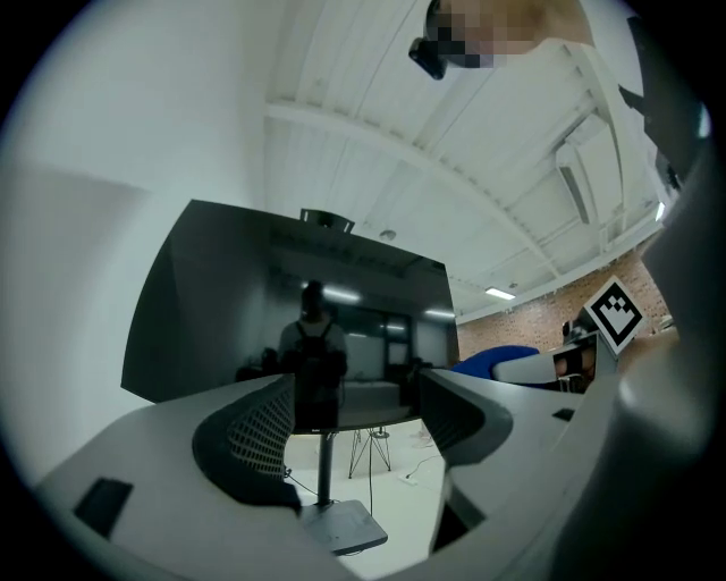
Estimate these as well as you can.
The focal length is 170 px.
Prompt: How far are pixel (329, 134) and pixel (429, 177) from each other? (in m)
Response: 1.090 m.

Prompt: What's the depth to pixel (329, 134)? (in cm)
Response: 122.3 cm.

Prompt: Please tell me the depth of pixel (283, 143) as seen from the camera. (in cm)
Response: 125.8 cm.

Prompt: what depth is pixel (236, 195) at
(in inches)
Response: 41.7 in.

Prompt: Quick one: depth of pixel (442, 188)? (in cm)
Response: 168.3 cm.

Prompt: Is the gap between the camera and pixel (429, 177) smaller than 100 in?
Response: Yes.

